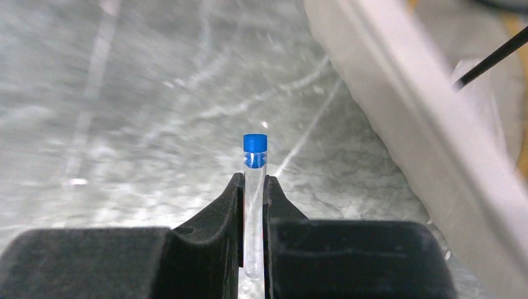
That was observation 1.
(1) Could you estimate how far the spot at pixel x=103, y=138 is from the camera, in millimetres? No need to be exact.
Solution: 244
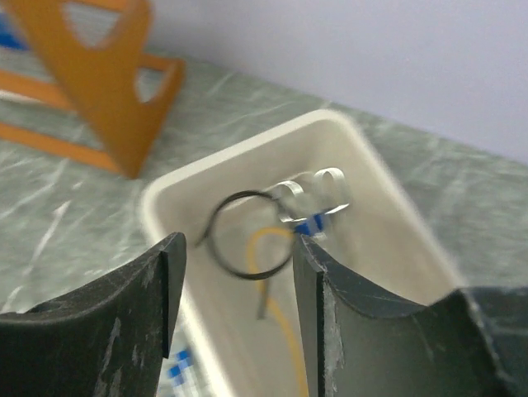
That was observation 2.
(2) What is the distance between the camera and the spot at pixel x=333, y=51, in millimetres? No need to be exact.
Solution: 445
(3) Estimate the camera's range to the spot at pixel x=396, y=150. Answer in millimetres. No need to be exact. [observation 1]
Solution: 213
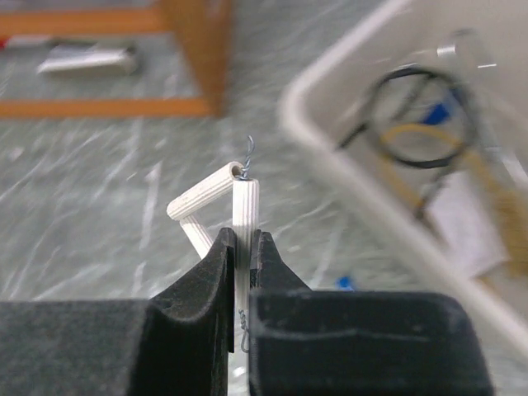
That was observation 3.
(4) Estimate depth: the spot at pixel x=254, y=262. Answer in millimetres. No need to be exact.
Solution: 109
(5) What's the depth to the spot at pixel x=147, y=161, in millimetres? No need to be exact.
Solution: 413
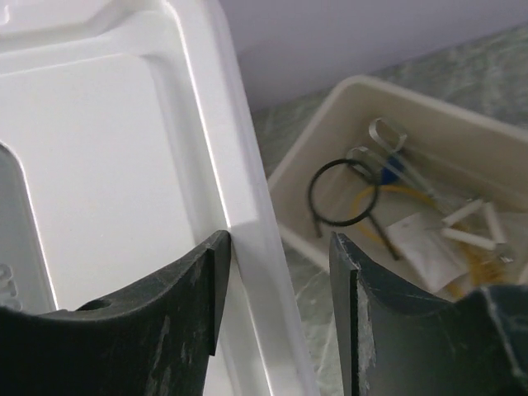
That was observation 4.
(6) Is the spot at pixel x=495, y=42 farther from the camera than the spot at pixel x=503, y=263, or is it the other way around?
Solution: spot at pixel x=495, y=42
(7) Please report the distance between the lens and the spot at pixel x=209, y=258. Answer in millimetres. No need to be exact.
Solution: 121
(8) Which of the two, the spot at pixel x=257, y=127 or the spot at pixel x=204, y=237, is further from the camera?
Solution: spot at pixel x=257, y=127
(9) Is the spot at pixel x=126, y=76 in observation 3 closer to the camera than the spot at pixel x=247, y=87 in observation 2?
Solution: Yep
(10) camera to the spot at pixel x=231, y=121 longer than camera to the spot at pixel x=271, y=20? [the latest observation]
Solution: Nope
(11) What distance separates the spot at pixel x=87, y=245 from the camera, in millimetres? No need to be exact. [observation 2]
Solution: 432
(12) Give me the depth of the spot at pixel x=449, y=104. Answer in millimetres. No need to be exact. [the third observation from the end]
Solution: 462
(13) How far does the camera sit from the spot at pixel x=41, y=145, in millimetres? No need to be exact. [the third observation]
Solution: 430
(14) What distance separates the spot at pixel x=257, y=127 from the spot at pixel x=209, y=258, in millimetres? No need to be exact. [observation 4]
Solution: 556
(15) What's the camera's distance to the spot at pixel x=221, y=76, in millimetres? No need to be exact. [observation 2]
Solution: 533
